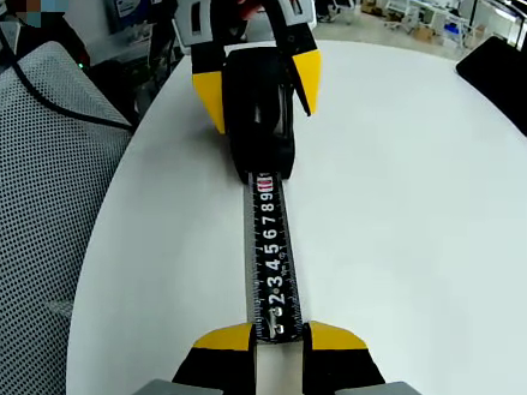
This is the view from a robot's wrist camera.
How far should the jaws open to grab the tape measure at (279,322)? Roughly is fine.
1 inch
What's the distance to the tape measure at (279,322) from the camera position? Roughly is fine.
5 inches
